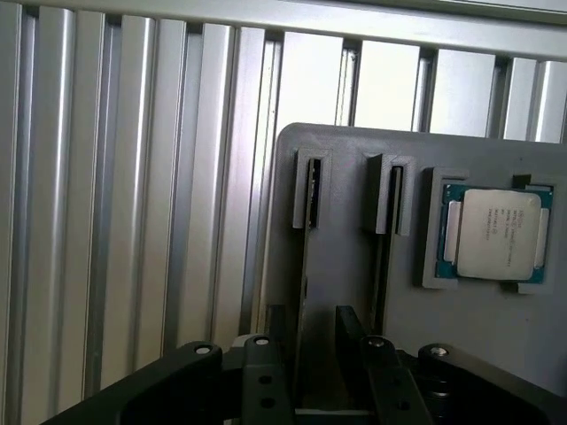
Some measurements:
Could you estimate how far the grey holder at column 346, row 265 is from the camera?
6.8 in.
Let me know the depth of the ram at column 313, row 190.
6.0 in.
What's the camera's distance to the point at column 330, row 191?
6.8 in.
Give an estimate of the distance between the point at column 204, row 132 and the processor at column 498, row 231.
5.9 in.
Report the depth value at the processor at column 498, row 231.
6.4 in.
